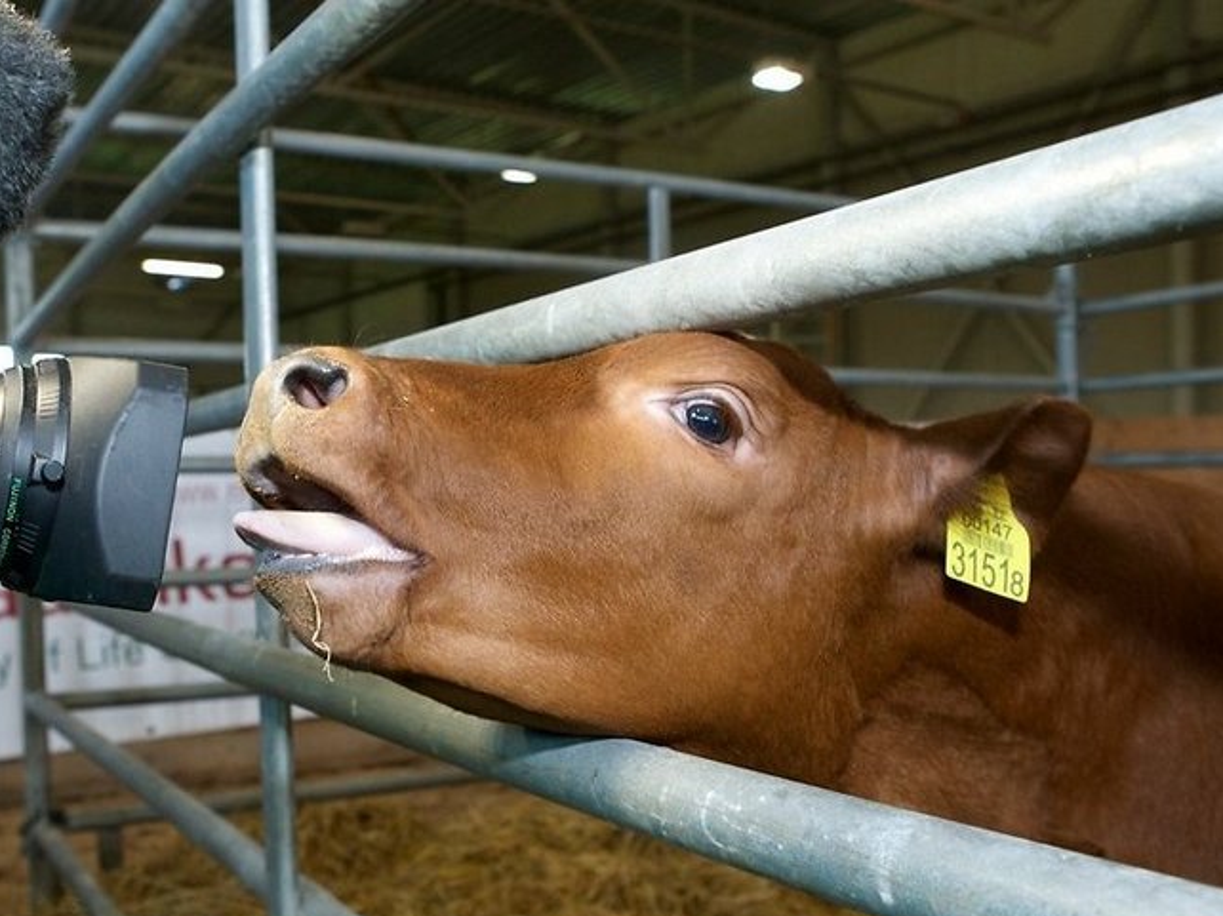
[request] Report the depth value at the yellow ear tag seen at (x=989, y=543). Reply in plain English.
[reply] The yellow ear tag seen at (x=989, y=543) has a depth from the camera of 116.4 centimetres.
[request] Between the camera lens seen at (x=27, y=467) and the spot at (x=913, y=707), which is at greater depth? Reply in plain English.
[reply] Between the camera lens seen at (x=27, y=467) and the spot at (x=913, y=707), the greater distance from the camera belongs to the spot at (x=913, y=707).
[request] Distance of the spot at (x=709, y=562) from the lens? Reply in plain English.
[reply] The distance between the lens and the spot at (x=709, y=562) is 110.9 centimetres.
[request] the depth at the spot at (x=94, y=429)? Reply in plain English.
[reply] The range from the camera to the spot at (x=94, y=429) is 93.8 centimetres.
